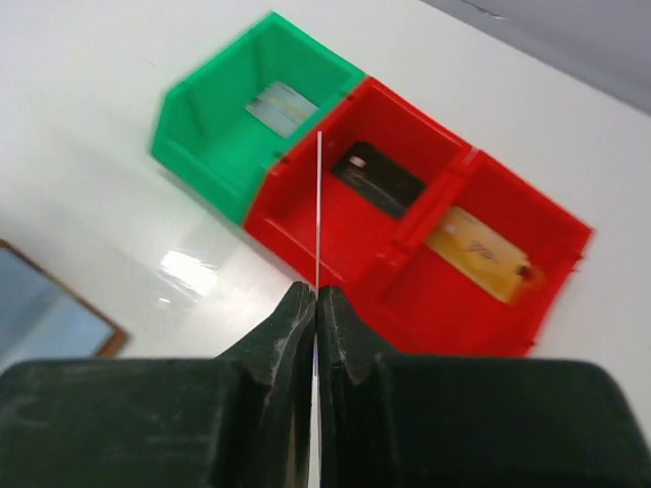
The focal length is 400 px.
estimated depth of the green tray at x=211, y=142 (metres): 0.41
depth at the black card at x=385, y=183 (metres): 0.41
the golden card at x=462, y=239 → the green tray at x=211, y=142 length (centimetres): 27
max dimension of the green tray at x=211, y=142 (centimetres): 18
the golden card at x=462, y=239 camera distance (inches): 16
